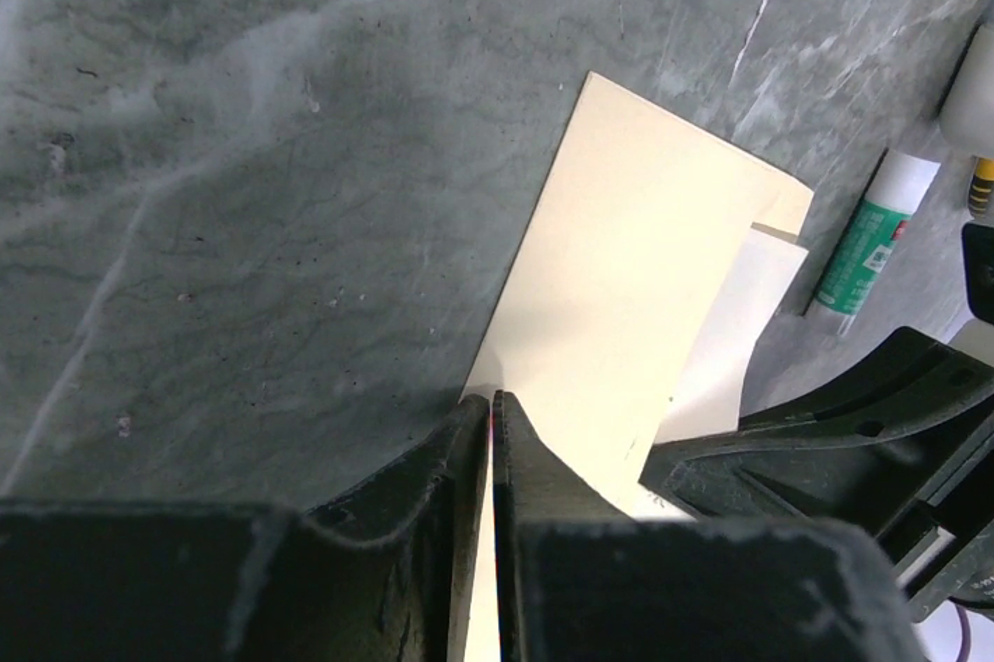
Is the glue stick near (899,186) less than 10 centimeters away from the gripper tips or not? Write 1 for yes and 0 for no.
0
